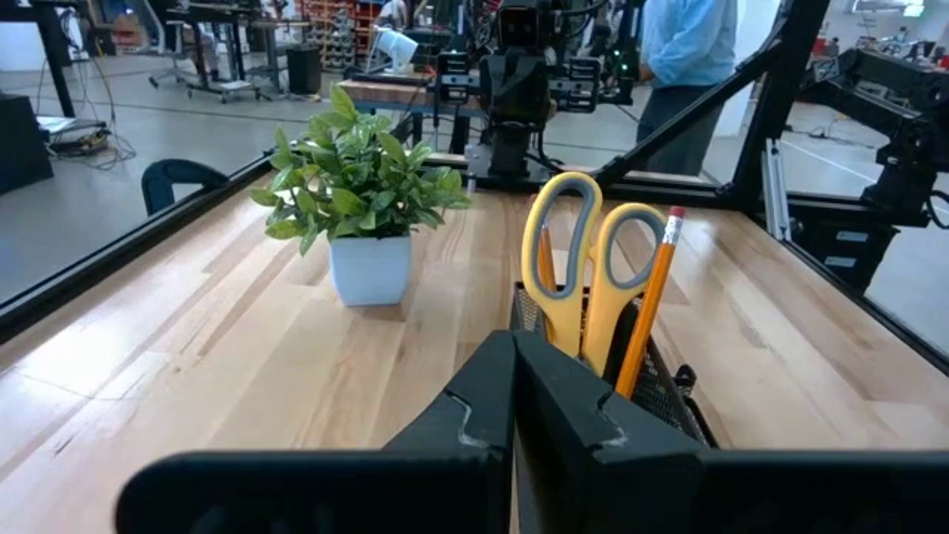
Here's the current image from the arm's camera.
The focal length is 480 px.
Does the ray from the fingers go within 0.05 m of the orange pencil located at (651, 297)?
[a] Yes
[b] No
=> [b]
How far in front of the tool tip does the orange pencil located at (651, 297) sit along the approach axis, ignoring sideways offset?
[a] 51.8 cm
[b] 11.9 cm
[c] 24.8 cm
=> [b]
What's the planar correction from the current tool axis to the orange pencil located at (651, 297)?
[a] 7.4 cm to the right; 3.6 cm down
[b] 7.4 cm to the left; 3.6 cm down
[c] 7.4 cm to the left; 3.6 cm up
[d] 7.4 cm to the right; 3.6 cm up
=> [a]
